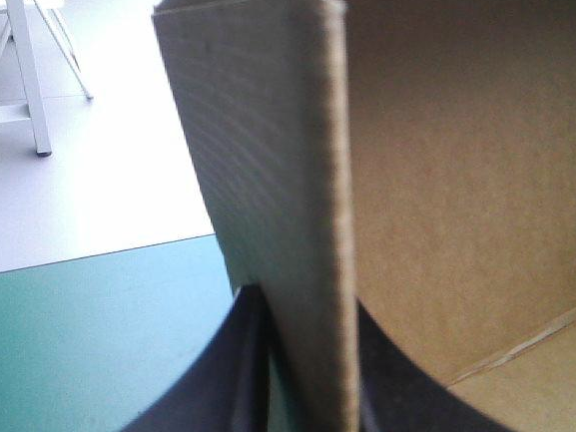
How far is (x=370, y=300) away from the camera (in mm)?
189

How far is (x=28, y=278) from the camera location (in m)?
0.505

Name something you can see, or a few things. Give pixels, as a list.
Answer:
- wall [279,177]

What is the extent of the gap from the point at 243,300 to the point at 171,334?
40.0cm

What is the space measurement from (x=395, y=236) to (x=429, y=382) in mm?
115

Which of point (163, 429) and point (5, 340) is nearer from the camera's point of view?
point (163, 429)

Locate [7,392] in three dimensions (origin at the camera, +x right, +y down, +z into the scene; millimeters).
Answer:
(-232, 146, 423)

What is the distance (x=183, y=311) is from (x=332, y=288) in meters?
0.454

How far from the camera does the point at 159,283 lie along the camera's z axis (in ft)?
1.718

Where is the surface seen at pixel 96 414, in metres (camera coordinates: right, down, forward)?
(-0.158, 0.164, 0.422)

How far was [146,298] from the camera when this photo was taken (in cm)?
50.8

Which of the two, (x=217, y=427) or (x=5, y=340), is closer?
(x=217, y=427)

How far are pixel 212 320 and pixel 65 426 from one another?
5.95 inches

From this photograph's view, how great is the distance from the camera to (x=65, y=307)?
48.8cm

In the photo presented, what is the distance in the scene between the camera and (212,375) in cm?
8.1

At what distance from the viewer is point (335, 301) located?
73 millimetres

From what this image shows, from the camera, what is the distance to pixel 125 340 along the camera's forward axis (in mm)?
472

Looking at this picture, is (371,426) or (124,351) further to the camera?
(124,351)
